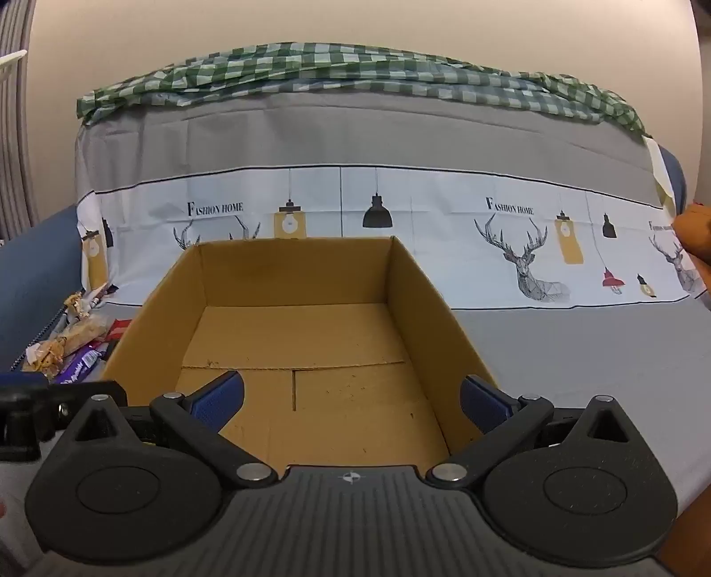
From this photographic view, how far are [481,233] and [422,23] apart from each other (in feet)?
1.957

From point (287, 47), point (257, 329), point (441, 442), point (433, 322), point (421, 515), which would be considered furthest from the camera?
point (287, 47)

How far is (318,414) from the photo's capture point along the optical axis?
0.312 metres

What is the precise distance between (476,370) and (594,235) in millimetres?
698

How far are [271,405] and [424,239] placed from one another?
446 mm

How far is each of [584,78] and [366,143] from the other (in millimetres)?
832

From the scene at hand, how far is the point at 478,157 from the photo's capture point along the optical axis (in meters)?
0.635

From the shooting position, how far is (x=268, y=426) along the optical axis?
0.296m

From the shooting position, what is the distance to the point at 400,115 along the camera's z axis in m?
0.603

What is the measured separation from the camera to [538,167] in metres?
0.651

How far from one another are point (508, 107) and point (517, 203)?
0.240 m

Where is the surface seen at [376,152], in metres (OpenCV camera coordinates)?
(0.047, -0.287, 0.612)

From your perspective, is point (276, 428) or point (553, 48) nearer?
point (276, 428)

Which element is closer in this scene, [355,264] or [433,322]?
[433,322]

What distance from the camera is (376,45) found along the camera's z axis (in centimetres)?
66.5

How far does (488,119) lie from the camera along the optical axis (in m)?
0.624

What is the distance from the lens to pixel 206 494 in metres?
0.047

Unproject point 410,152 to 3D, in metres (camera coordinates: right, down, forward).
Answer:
(0.118, -0.295, 0.620)

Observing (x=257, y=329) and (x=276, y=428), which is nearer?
(x=276, y=428)

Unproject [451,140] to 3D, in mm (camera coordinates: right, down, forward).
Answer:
(209, -332, 625)

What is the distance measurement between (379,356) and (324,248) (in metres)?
0.159

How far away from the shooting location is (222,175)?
591mm

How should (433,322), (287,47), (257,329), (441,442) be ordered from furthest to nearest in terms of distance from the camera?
1. (287,47)
2. (257,329)
3. (433,322)
4. (441,442)
